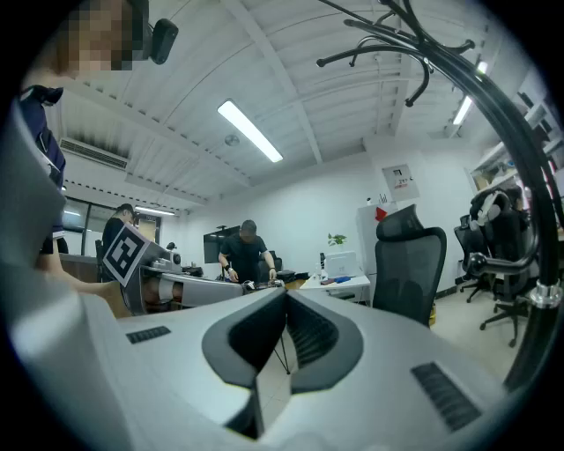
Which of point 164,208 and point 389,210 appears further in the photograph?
point 164,208

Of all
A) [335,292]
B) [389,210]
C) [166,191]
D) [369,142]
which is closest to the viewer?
[335,292]

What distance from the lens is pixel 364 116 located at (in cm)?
150.2

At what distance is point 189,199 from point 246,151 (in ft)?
7.53

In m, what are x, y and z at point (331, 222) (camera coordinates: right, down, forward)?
(0.792, -0.033, 2.157)

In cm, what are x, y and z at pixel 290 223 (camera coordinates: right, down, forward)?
(10.9, -2.0, 247.3)

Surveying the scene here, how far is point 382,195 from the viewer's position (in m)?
1.63

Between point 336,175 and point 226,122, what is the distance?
1.94 metres

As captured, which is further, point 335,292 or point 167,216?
point 167,216

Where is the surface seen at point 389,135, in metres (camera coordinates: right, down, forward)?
(1.807, -1.546, 1.683)

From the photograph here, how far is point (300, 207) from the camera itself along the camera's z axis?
7.964ft

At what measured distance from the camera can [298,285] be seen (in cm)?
132.5

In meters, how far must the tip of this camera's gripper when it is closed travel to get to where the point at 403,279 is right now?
0.80

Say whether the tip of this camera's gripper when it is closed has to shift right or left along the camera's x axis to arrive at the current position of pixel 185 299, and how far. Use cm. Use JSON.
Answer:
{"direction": "left", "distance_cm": 9.9}

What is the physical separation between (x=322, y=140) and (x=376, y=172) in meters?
1.05

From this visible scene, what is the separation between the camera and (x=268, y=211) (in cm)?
271.6

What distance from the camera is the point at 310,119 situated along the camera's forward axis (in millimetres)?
1607

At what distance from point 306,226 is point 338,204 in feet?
2.23

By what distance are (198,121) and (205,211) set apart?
2.85 meters

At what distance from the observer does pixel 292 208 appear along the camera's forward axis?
250.1 centimetres

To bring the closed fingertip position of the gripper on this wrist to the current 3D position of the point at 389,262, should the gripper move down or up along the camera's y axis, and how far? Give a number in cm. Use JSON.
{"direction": "down", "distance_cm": 18.2}

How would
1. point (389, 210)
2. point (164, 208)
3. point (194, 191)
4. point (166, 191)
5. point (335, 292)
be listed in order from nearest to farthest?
1. point (335, 292)
2. point (389, 210)
3. point (166, 191)
4. point (194, 191)
5. point (164, 208)

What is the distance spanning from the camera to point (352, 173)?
6.876 feet

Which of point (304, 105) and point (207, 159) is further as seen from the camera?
point (207, 159)

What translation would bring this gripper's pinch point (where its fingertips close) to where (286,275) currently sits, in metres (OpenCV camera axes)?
(0.034, 0.539, 1.378)

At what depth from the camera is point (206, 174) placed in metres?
2.57

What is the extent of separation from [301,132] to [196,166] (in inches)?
79.24
